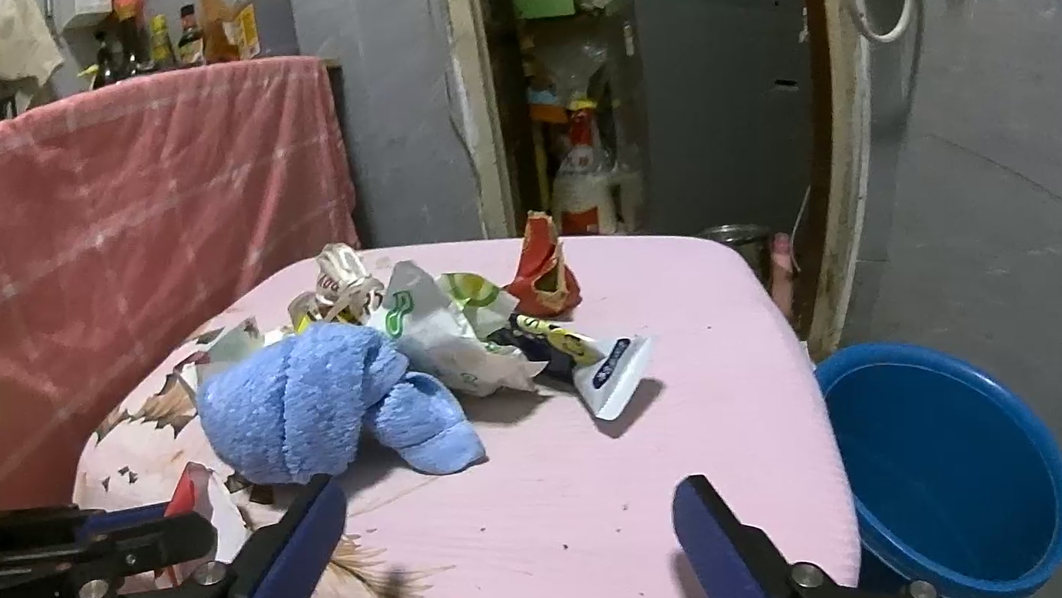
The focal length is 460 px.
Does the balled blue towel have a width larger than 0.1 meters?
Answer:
Nope
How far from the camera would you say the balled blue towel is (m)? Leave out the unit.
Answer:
0.151
